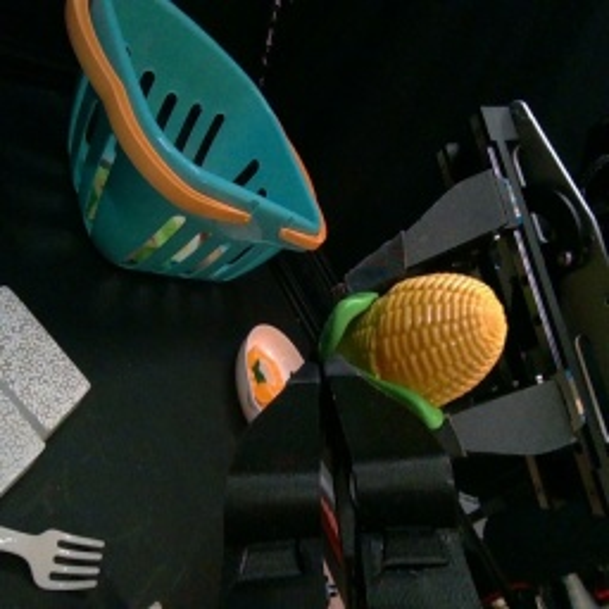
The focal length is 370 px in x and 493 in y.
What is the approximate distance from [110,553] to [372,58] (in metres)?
0.618

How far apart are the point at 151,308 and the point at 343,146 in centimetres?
44.6

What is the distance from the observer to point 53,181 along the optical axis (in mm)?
304

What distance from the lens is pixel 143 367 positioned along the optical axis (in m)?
0.298

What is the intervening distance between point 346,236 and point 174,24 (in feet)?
1.380

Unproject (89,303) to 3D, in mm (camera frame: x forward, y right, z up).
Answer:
(283, -166, 3)

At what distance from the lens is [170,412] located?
0.299 m

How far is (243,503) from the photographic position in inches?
2.75

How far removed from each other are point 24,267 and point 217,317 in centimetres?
17.1

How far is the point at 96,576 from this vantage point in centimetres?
21.2

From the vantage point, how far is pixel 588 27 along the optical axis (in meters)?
0.498

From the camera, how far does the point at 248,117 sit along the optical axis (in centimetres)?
43.5

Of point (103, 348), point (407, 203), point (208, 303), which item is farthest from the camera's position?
point (407, 203)

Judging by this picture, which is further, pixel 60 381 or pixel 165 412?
pixel 165 412

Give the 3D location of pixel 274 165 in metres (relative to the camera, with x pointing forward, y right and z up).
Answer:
(0.465, -0.039, 0.134)

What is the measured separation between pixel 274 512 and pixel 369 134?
636mm

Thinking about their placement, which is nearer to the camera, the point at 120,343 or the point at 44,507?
the point at 44,507

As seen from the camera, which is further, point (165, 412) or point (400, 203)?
point (400, 203)

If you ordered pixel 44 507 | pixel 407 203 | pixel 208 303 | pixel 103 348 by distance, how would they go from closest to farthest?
pixel 44 507 < pixel 103 348 < pixel 208 303 < pixel 407 203

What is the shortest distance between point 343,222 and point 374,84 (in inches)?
7.15

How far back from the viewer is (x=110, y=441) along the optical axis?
0.253 metres

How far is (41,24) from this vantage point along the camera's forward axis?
32.9 cm

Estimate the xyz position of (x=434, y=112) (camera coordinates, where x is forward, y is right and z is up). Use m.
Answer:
(0.595, 0.205, 0.235)
